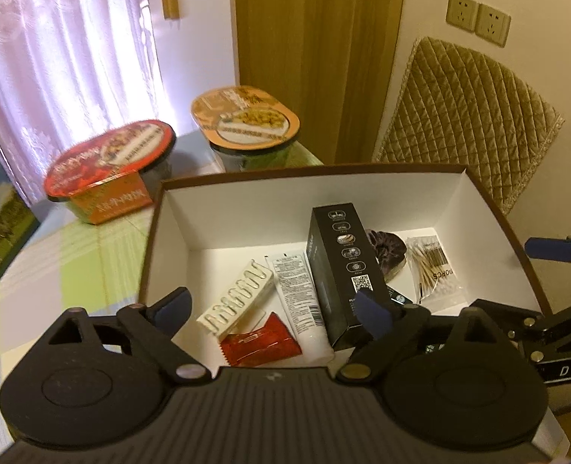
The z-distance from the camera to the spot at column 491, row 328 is 7.3cm.
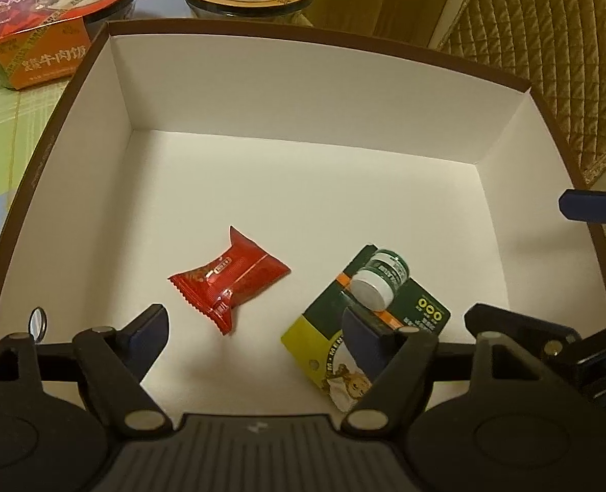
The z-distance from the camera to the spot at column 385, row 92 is 27.0cm.
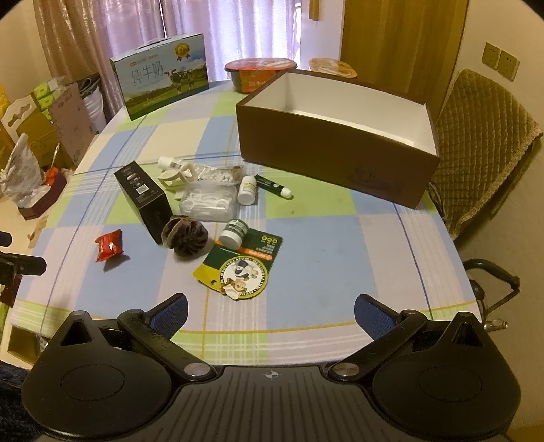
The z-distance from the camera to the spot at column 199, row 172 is 44.4cm.
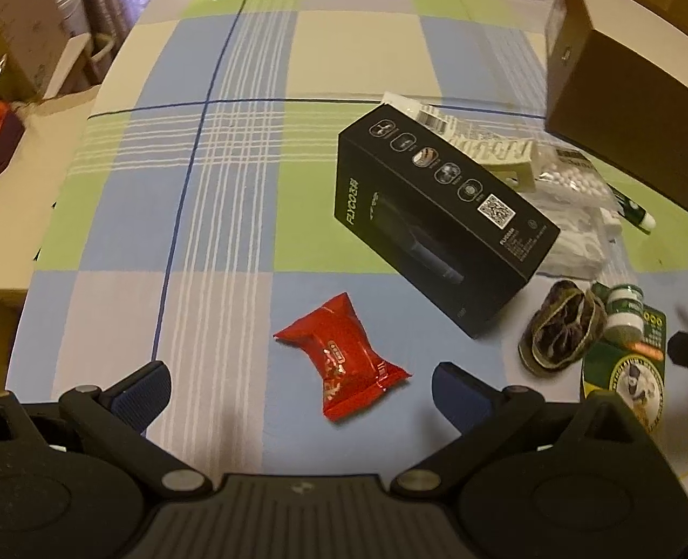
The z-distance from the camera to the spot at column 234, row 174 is 28.9cm.
